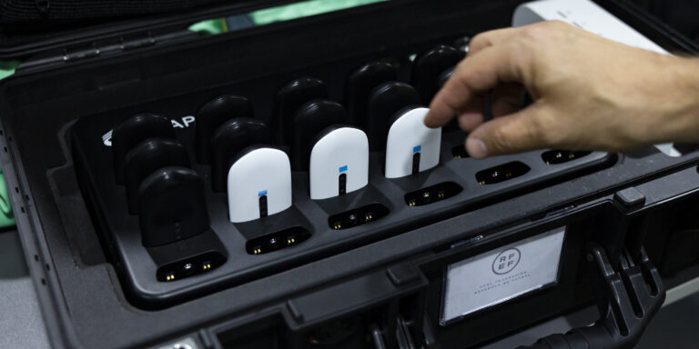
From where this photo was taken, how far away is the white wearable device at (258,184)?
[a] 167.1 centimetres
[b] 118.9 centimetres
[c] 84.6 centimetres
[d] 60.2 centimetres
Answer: [c]
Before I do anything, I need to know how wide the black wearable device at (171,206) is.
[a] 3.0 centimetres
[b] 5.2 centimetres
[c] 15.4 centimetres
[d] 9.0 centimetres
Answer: [b]
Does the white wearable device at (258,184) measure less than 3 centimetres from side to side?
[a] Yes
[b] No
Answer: [b]
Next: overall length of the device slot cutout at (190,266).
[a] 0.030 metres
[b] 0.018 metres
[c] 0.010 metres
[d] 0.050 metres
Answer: [d]
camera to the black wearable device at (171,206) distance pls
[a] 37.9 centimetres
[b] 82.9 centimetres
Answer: [b]
